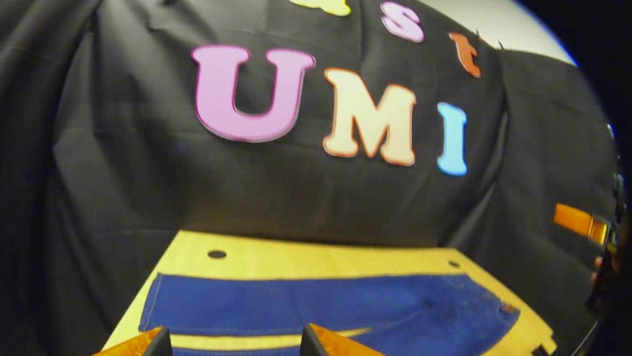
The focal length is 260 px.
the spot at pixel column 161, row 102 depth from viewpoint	21.4 inches
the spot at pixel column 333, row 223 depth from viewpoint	29.4 inches
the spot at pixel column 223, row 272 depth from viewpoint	19.2 inches
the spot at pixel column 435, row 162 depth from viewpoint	33.1 inches
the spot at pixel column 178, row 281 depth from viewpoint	16.0 inches
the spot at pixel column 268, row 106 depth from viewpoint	24.8 inches
